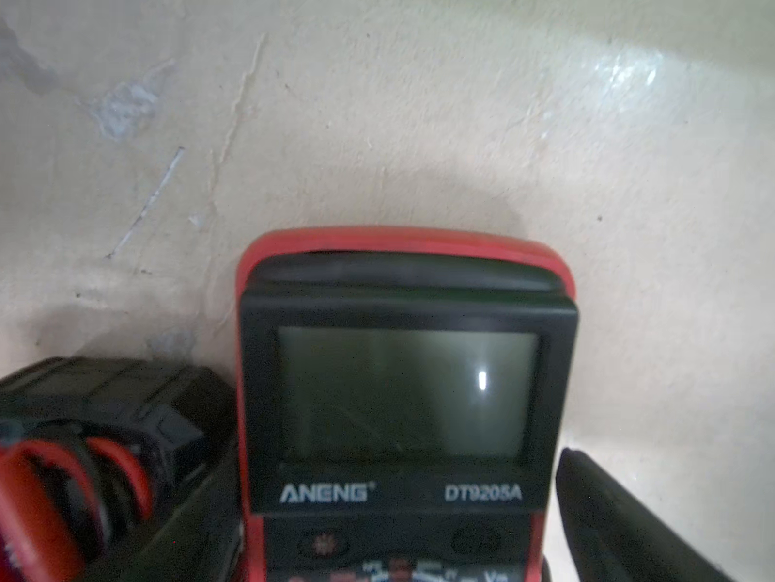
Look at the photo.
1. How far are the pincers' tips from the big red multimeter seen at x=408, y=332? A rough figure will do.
4 cm
